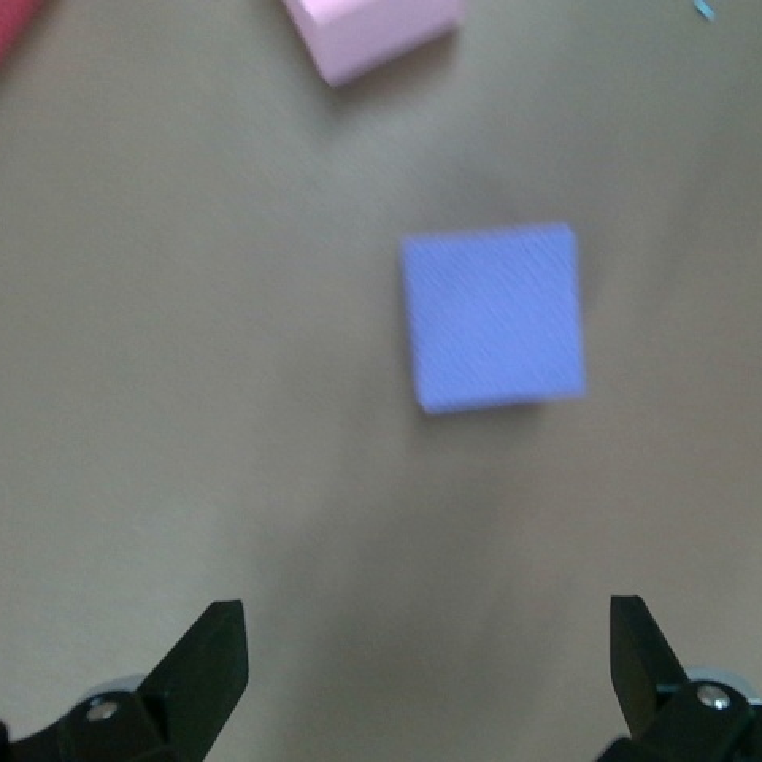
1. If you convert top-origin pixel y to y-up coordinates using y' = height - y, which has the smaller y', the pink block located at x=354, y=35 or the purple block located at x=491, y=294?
the purple block
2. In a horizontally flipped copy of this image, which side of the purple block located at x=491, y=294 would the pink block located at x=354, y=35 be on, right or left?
right
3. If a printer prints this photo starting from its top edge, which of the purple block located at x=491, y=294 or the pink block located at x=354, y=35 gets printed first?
the pink block
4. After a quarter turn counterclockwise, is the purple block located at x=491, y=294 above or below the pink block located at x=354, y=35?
above
